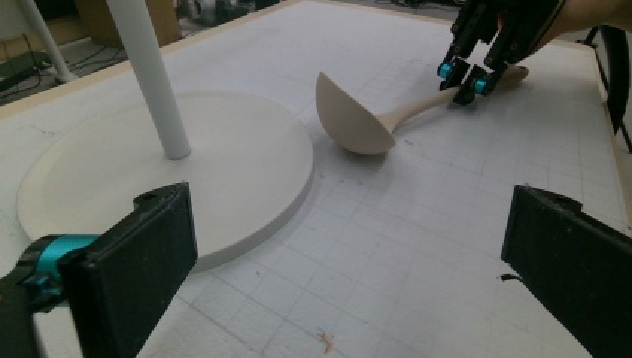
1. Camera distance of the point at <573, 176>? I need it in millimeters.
264mm
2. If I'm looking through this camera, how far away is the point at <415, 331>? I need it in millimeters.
165mm
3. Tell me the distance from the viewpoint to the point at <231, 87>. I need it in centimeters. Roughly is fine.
36cm
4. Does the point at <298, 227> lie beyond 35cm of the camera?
no
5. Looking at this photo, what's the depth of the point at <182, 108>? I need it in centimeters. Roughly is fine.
31cm
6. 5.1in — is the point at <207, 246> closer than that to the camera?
no
